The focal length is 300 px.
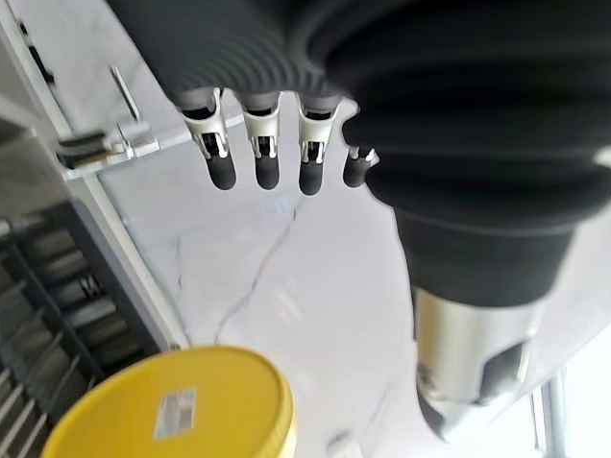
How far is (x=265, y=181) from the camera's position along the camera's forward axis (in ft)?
0.619

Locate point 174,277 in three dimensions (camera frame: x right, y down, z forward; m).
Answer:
(-0.230, 0.087, 0.526)

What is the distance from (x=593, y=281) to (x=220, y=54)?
1.229 meters

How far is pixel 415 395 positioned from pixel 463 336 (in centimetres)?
84.2

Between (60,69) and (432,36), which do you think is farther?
(60,69)

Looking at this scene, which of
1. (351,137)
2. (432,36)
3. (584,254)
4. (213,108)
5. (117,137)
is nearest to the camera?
(432,36)

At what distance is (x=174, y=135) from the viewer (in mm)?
503

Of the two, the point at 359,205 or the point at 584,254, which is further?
the point at 584,254

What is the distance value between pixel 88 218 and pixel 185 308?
259 millimetres

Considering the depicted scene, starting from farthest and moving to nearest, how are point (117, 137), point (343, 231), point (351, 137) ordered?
point (343, 231) > point (117, 137) > point (351, 137)

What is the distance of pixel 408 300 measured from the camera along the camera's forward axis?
0.712 metres

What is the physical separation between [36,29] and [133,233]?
30.0 cm

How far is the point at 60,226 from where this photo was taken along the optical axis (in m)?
0.317

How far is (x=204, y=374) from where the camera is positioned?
9.48 inches

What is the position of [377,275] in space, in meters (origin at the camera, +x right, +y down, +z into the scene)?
(0.160, 0.105, 0.670)

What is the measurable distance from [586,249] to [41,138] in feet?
3.983

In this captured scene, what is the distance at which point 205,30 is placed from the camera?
0.212 feet

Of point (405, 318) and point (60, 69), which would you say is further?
point (405, 318)

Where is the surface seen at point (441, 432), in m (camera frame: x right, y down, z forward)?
(0.040, 0.060, 0.085)

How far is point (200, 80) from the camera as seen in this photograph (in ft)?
0.265

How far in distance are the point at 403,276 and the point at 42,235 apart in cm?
63.7

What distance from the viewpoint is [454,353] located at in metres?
0.069

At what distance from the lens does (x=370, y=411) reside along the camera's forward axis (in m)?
0.713
